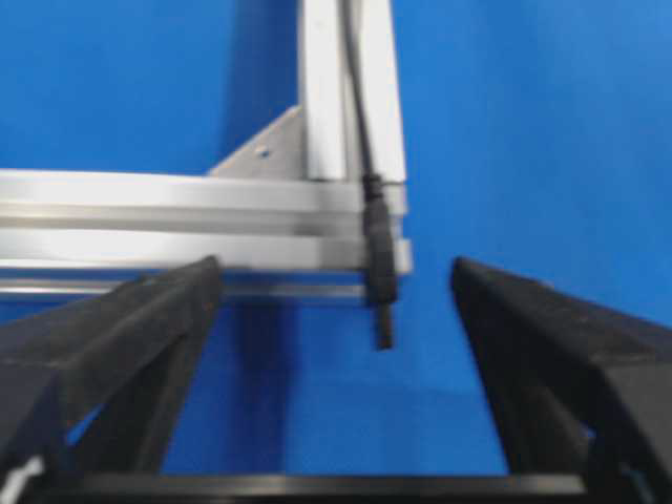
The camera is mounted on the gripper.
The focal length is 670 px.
I want to know how far the plug at pixel [380, 264] is from point [122, 50].
around 13.8 centimeters
Which one is less deep in the scene, the plug at pixel [380, 264] or point [309, 398]?
the plug at pixel [380, 264]
Which is farther from the spot the photo was taken from, point [305, 146] or point [122, 50]?
point [122, 50]
distance from camera to point [385, 382]?
around 20.5 centimeters
what is distance of point [407, 205] to the camera
around 23.4 centimeters
Judging from the image, how far is point [609, 69] from point [295, 156]?
around 15.2 centimeters
